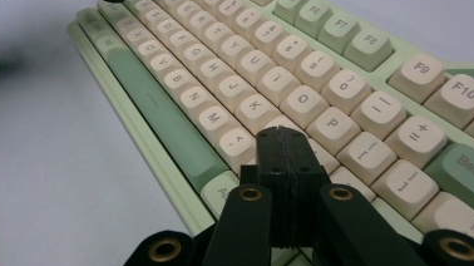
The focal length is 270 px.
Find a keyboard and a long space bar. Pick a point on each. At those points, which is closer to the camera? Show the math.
Keyboard: at (227, 59), depth: about 15.7 cm
Long space bar: at (200, 162), depth: about 12.4 cm
Compare the depths: 12.4 < 15.7
Answer: long space bar
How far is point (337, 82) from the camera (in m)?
0.13
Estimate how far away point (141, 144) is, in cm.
14.3
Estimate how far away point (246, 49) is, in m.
0.15
